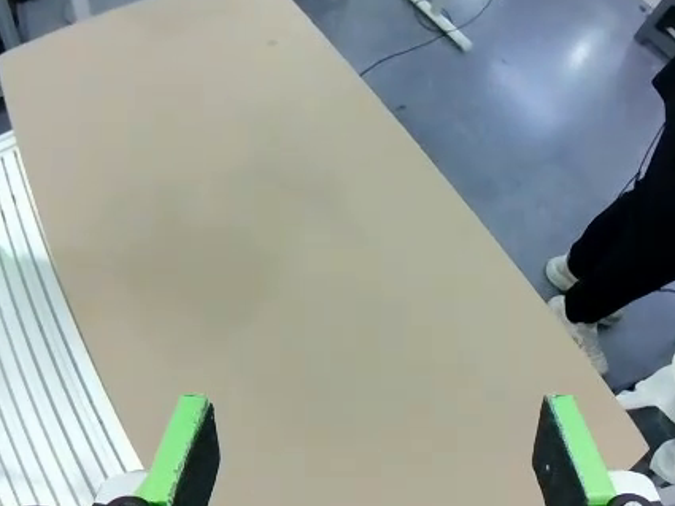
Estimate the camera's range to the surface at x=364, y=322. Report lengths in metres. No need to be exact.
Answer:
0.77
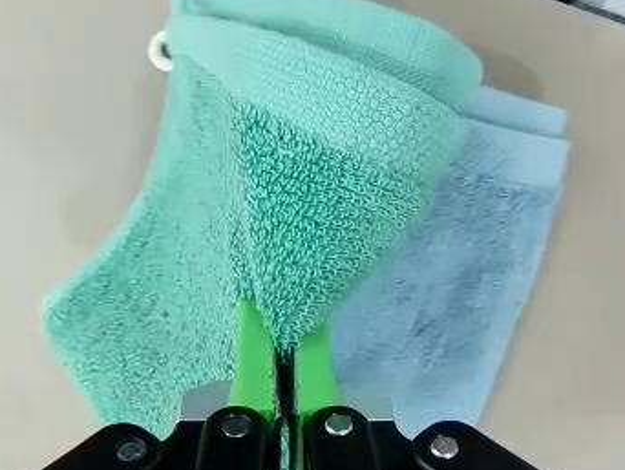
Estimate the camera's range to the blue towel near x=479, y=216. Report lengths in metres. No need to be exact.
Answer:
0.25
